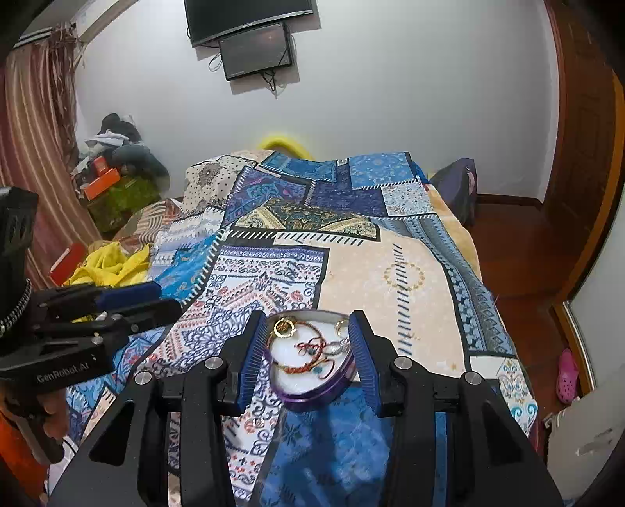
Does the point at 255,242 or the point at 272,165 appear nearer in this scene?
the point at 255,242

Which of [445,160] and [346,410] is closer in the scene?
[346,410]

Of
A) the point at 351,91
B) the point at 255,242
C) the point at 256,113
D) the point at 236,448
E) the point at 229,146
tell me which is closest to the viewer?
the point at 236,448

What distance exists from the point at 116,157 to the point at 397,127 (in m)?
1.834

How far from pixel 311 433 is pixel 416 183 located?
65.3 centimetres

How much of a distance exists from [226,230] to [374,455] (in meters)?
0.376

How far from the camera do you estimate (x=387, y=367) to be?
78mm

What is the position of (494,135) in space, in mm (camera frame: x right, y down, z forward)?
(1263, -817, 1066)

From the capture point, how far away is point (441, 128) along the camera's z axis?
114.9 cm

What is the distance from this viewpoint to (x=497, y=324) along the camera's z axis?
0.218 m

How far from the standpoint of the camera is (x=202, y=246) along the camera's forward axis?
0.373 meters

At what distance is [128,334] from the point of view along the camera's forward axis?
4.29 inches

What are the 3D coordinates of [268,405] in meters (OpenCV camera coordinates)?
(-0.033, 0.136, 0.192)

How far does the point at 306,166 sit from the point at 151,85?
4.610 feet

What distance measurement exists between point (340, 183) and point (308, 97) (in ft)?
2.732

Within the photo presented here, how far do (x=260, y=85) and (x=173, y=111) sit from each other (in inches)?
25.44

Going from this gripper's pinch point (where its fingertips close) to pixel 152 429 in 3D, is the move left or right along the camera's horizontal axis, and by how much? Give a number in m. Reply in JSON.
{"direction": "left", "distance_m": 0.046}

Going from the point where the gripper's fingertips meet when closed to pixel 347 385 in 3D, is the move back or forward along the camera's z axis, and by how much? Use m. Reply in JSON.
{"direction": "forward", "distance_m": 0.063}

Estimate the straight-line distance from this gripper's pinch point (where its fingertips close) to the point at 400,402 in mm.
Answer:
74

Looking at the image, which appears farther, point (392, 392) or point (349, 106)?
point (349, 106)

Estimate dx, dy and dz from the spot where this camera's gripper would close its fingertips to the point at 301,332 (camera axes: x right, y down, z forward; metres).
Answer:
(-0.004, 0.038, 0.106)

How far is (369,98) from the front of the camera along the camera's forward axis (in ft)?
3.683

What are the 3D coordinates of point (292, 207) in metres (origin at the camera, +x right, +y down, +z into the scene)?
(-0.021, -0.091, 0.425)

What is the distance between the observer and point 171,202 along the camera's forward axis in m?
1.006

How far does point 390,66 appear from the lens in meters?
0.963

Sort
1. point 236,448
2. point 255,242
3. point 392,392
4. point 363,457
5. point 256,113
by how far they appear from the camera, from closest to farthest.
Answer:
point 392,392 → point 363,457 → point 236,448 → point 255,242 → point 256,113

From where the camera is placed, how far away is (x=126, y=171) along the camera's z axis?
126.3 centimetres
